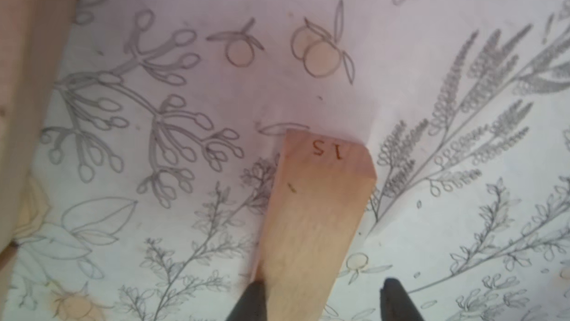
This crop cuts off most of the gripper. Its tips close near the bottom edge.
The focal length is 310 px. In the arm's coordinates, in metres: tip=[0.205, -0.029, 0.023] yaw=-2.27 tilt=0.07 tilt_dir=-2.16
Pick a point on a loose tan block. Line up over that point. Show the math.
Loose tan block: pixel (317, 236)
Where the gripper would land: (322, 293)
Offset right in the picture ≈ -0.002 m
Offset up in the picture ≈ 0.023 m
Picture right, in the arm's axes = (cos(yaw), sin(yaw)) = (cos(-2.27), sin(-2.27)) = (-0.644, -0.765)
Picture up, in the arm's axes = (-sin(yaw), cos(yaw)) = (0.765, -0.644)
Move = offset right * picture right + offset up * picture up = -0.002 * (-0.644, -0.765) + 0.023 * (0.765, -0.644) = (0.019, -0.013) m
Target = tip + move = (0.205, -0.029) + (0.019, -0.013) = (0.224, -0.042) m
Length of the move = sqrt(0.019^2 + (-0.013)^2) = 0.023 m
Lined up before the move (within 0.02 m)? 0.023 >= 0.02, so no
